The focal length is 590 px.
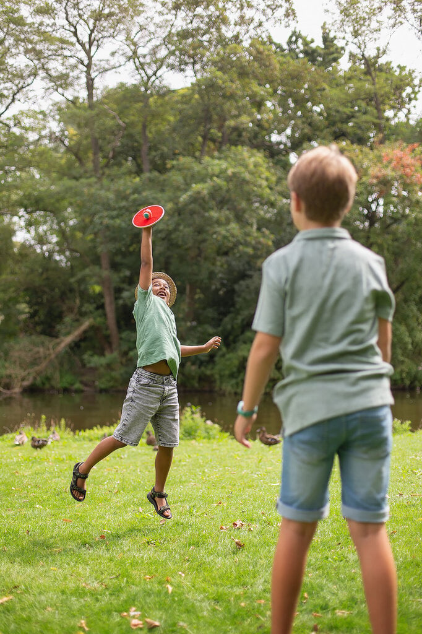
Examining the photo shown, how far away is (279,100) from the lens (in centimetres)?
2470

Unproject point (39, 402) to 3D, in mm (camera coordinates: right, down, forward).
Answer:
(-6126, 3058, 20938)

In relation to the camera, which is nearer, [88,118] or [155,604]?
[155,604]

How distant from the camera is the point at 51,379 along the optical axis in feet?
79.4

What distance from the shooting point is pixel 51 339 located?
2488cm

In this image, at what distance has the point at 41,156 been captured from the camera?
2431 centimetres

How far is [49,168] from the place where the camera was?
2527cm

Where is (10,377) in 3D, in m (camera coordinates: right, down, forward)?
(-7.79, 2.35, 22.84)

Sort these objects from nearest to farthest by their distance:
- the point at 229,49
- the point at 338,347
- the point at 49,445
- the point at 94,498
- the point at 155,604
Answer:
1. the point at 338,347
2. the point at 155,604
3. the point at 94,498
4. the point at 49,445
5. the point at 229,49

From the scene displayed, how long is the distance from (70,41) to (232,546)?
926 inches

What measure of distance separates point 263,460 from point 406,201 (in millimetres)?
15995

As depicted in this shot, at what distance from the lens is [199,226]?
2188 cm

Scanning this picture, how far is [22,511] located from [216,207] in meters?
17.3

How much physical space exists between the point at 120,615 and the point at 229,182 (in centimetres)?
1923

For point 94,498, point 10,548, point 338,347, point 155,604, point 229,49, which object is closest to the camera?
point 338,347

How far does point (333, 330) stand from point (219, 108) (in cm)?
2198

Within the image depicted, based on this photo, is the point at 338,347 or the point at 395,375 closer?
the point at 338,347

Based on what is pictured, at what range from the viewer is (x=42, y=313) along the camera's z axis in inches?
1111

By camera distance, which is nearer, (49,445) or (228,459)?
(228,459)

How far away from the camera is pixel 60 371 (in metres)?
24.8

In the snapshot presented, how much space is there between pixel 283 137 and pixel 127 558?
79.4 feet

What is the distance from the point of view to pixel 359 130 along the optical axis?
83.1 ft

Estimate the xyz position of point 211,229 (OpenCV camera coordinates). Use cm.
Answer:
(3, -313, 2097)
